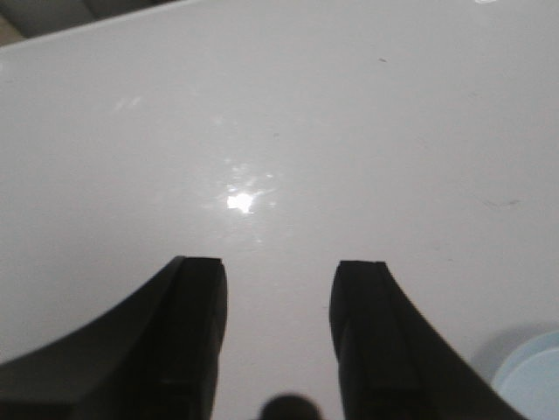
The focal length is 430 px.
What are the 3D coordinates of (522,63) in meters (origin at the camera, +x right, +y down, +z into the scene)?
(0.280, -0.146, 0.499)

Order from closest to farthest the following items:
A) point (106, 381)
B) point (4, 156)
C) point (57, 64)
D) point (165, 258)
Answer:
point (106, 381)
point (165, 258)
point (4, 156)
point (57, 64)

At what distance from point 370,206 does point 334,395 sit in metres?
0.183

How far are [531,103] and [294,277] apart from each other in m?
0.323

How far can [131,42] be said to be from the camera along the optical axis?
0.585m

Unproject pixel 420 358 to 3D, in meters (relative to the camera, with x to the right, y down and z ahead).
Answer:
(0.026, 0.031, 0.079)

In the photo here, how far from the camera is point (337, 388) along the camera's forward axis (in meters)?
0.383

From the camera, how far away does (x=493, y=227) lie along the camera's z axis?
1.393 ft

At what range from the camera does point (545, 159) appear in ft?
1.468

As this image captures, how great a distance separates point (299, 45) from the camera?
54.9 centimetres

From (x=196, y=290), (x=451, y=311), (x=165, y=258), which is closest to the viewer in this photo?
(x=196, y=290)

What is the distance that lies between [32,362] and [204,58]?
531mm

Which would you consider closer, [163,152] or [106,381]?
[106,381]

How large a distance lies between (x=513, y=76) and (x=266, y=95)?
0.932 ft

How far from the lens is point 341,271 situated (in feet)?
0.365

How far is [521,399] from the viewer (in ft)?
1.180

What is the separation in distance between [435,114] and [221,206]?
26.1 cm

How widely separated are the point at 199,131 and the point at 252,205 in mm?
119

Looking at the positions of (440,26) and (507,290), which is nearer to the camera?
(507,290)

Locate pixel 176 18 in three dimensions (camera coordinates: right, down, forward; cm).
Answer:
(-14.2, -23.5, 59.2)

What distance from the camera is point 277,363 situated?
1.303ft

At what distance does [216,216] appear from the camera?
46.5 cm

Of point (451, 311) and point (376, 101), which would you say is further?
point (376, 101)
